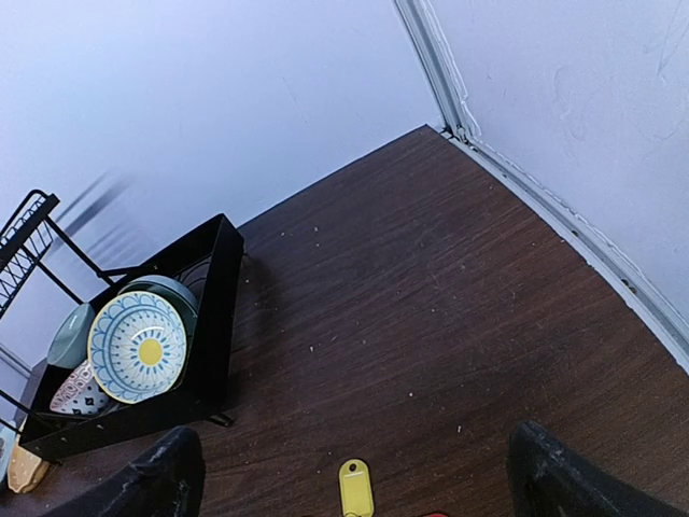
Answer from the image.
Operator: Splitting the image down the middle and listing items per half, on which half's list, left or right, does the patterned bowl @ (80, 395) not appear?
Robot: right
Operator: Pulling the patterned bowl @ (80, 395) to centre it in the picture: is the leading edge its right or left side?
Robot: right
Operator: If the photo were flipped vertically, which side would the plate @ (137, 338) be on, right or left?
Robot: left
